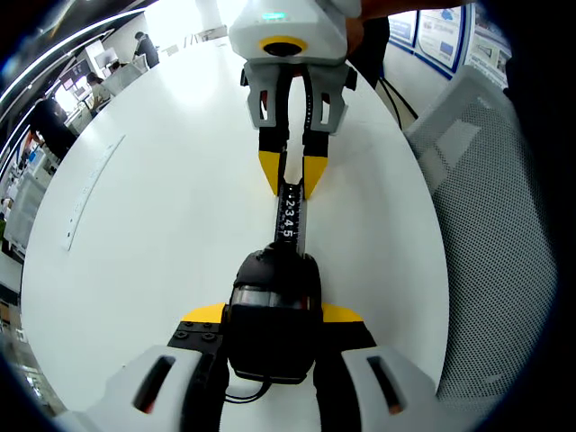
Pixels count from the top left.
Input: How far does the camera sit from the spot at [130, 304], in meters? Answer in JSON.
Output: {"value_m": 0.145}
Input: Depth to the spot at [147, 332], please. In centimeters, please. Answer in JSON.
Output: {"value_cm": 13.2}
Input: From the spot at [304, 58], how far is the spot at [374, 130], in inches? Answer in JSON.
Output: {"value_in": 7.7}
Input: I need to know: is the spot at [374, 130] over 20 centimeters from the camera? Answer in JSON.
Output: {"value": true}
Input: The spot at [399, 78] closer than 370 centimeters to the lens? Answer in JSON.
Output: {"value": true}
